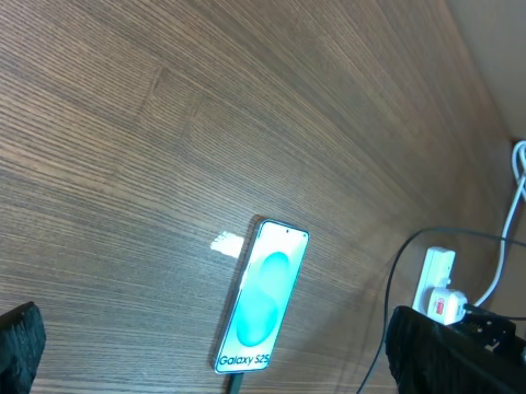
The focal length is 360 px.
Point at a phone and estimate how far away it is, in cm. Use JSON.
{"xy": [277, 250], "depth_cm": 33.1}
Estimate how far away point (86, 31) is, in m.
0.209
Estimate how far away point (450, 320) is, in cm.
53.0
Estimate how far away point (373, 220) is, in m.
0.437
